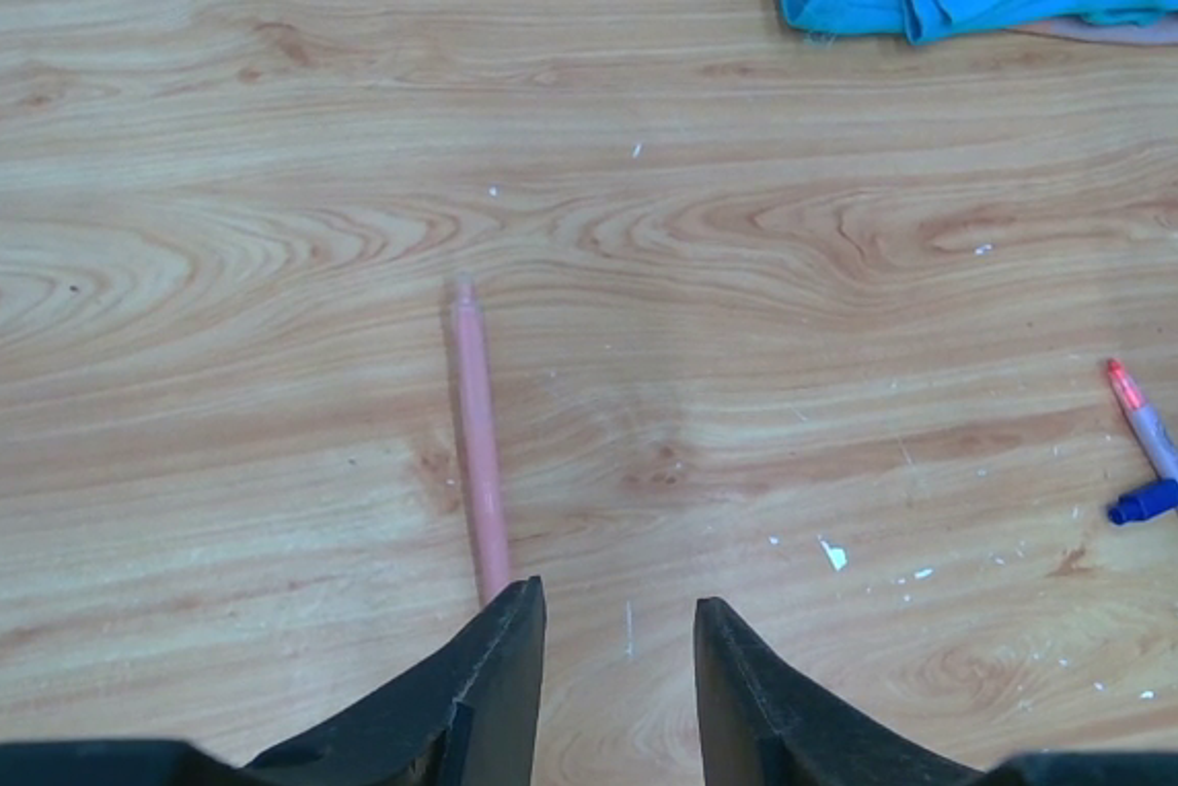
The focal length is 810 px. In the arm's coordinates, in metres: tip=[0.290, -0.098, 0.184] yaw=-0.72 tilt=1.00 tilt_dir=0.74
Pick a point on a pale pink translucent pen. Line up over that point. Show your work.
Pale pink translucent pen: at (467, 317)
Going straight down, the gripper lands at: (540, 597)
Error right in the image ≈ -0.034 m
Error up in the image ≈ 0.107 m
Image right, in the arm's axes = (cos(yaw), sin(yaw)) = (cos(-0.72), sin(-0.72)) = (0.752, -0.659)
Image up, in the arm's axes = (-sin(yaw), cos(yaw)) = (0.659, 0.752)
Move = error right × image right + error up × image up = -0.034 × (0.752, -0.659) + 0.107 × (0.659, 0.752) = (0.045, 0.103) m
Target = tip + move = (0.290, -0.098) + (0.045, 0.103) = (0.335, 0.005) m
Distance to move = √(0.045² + 0.103²) = 0.112 m
Lined up to begin with (within 0.02 m)? 0.112 ≥ 0.02, so no
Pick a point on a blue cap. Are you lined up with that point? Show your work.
Blue cap: at (1162, 494)
Going straight down, the gripper lands at: (540, 597)
Error right in the image ≈ 0.280 m
Error up in the image ≈ 0.054 m
Image right, in the arm's axes = (cos(yaw), sin(yaw)) = (cos(-0.72), sin(-0.72)) = (0.752, -0.659)
Image up, in the arm's axes = (-sin(yaw), cos(yaw)) = (0.659, 0.752)
Move = error right × image right + error up × image up = 0.280 × (0.752, -0.659) + 0.054 × (0.659, 0.752) = (0.246, -0.144) m
Target = tip + move = (0.290, -0.098) + (0.246, -0.144) = (0.536, -0.242) m
Distance to move = √(0.246² + (-0.144)²) = 0.285 m
Lined up (within 0.02 m)? 0.285 ≥ 0.02, so no
